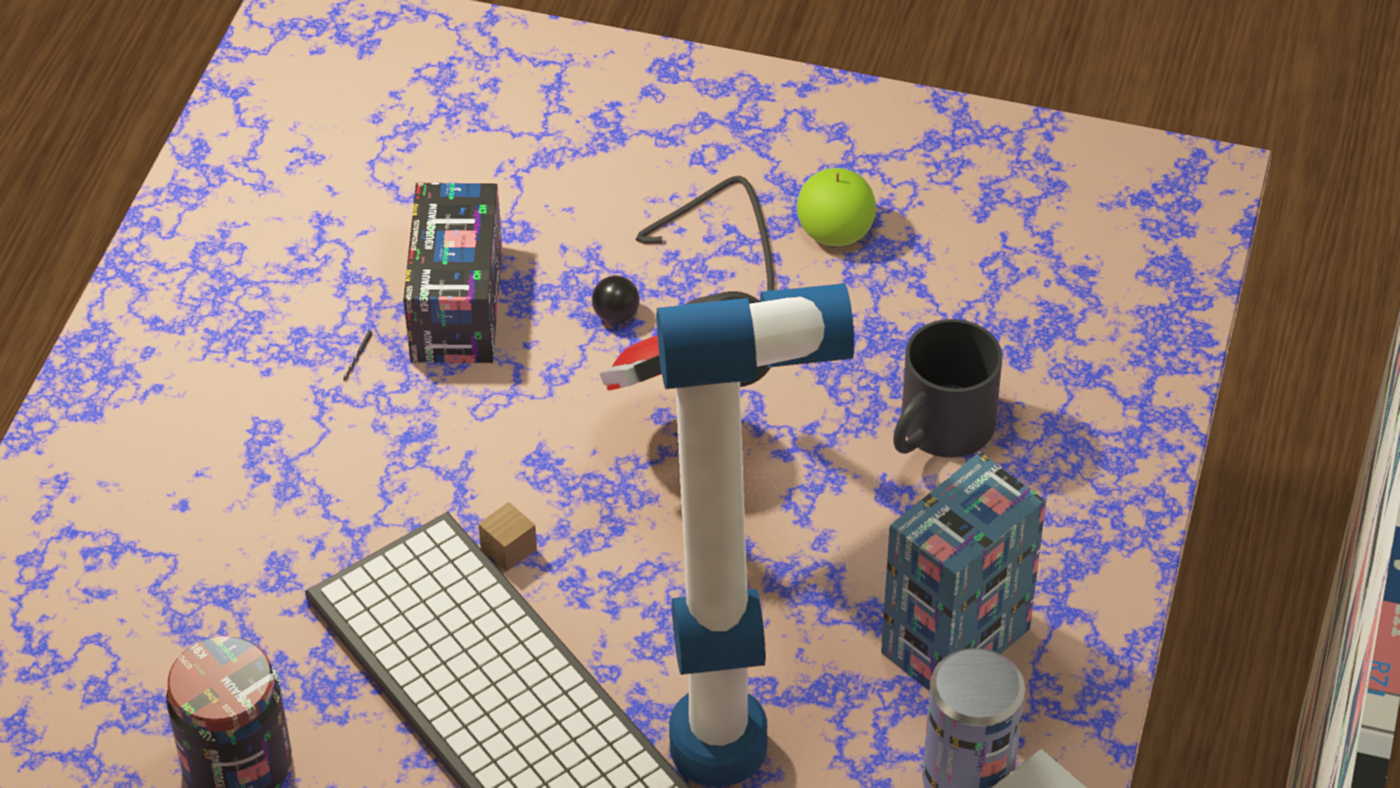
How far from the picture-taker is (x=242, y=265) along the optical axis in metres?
2.626

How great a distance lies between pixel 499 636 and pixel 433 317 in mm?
296

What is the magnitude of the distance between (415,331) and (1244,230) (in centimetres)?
70.2

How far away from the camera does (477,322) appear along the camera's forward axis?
8.254ft

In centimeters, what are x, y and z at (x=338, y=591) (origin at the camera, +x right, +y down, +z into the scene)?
(-27.4, 14.9, 238.3)

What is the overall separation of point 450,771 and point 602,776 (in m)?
0.111

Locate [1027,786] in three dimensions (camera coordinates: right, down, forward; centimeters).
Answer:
(23.2, 27.8, 222.8)

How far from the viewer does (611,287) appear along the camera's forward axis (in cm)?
255.5

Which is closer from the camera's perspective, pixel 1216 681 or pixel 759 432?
pixel 759 432

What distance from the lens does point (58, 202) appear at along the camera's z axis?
3.830 metres

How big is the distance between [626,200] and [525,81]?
0.564 ft

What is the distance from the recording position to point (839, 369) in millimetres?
2548

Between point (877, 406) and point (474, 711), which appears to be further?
point (877, 406)

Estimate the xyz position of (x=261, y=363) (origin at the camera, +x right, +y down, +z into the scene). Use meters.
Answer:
(-0.356, -0.025, 2.555)

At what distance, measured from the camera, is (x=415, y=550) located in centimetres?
240.8

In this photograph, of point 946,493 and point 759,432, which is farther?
point 759,432

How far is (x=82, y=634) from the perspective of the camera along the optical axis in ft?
7.803

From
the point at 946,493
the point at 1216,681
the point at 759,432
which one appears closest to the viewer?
the point at 946,493

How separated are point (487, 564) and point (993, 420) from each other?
41.7 cm

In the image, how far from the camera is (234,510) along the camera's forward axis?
2.456m

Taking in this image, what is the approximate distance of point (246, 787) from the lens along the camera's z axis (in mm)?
2255

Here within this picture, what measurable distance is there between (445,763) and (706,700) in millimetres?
206

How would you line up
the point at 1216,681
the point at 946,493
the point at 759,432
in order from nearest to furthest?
the point at 946,493 < the point at 759,432 < the point at 1216,681
